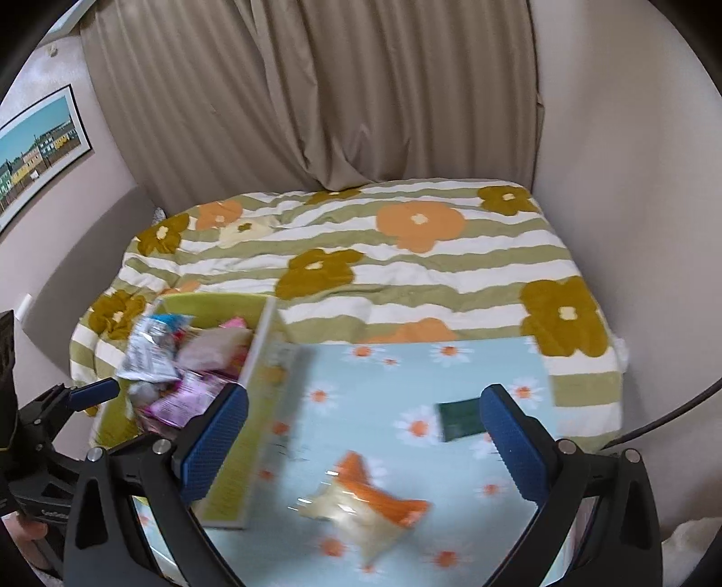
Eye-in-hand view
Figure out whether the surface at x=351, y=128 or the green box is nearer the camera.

The green box.

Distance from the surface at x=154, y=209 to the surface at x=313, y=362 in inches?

61.5 inches.

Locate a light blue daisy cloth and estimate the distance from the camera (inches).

x=384, y=384, 14.5 inches

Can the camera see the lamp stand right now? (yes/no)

No.

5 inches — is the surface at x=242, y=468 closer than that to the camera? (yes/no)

No.

